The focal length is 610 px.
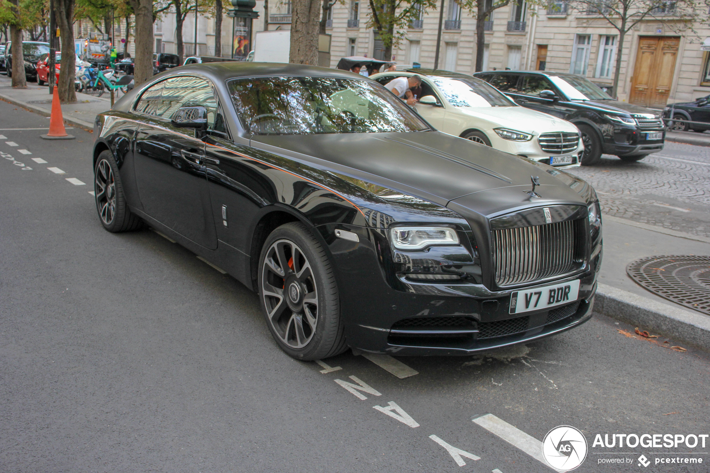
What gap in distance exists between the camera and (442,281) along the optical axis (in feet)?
9.38

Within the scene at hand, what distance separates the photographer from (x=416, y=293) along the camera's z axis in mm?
2840

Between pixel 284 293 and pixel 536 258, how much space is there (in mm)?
1367

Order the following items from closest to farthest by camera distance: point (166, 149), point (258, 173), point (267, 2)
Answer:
point (258, 173) → point (166, 149) → point (267, 2)

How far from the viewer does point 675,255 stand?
5539 millimetres

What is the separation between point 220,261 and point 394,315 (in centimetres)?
155

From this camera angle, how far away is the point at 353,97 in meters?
4.48

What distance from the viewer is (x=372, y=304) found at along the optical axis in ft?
9.56

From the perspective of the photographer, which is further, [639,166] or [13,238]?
[639,166]

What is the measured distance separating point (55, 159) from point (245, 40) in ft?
32.7

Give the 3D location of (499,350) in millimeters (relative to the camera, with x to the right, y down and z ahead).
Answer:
(833, 660, 3520)

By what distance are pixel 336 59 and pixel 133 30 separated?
38.9 metres

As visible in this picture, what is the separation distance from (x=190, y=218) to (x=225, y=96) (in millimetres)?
866

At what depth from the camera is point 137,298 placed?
414 centimetres

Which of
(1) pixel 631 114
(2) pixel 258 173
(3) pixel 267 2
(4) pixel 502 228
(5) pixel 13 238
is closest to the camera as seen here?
(4) pixel 502 228

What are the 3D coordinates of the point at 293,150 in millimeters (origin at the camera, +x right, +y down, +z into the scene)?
(-365, -510, 3609)

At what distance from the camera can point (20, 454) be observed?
8.07ft

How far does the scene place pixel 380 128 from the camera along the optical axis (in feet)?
14.1

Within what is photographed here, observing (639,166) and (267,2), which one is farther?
(267,2)

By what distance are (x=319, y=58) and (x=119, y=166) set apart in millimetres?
8896

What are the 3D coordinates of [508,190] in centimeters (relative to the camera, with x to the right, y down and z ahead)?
(80, -24, 316)

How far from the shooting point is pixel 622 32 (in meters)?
24.0

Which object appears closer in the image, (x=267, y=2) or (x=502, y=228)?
(x=502, y=228)
